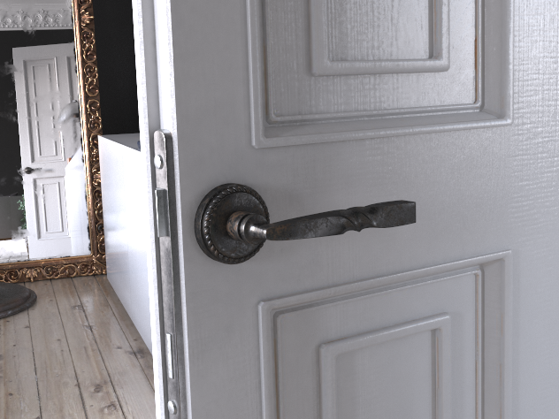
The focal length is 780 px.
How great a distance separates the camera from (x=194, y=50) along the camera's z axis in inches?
28.6

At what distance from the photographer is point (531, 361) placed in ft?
3.48

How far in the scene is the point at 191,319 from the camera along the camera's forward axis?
76 centimetres

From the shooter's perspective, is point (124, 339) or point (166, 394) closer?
point (166, 394)

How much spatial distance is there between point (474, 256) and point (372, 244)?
165mm

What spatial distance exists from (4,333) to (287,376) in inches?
124

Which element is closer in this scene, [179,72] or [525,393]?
[179,72]

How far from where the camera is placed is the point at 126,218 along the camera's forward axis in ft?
11.9

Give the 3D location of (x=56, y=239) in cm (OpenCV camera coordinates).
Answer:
(-137, 19, 476)

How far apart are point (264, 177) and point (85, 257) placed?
13.8 ft

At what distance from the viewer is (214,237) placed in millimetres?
740

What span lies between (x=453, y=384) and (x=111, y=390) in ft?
7.17

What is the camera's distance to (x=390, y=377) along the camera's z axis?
947 mm

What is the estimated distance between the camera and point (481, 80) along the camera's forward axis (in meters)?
0.98

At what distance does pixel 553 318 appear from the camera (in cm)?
108

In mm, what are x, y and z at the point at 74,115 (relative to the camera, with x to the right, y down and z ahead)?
(-1260, -579, 4755)

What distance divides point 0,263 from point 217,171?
166 inches

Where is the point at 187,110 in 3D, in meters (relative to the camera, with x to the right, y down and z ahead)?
(-0.09, -0.09, 0.73)

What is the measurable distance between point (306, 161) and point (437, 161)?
19cm

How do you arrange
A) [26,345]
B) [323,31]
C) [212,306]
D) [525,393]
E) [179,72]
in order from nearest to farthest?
[179,72]
[212,306]
[323,31]
[525,393]
[26,345]

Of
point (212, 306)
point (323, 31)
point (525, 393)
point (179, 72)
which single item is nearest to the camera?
point (179, 72)

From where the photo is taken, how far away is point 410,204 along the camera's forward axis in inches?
31.2

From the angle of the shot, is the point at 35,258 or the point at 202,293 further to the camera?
the point at 35,258
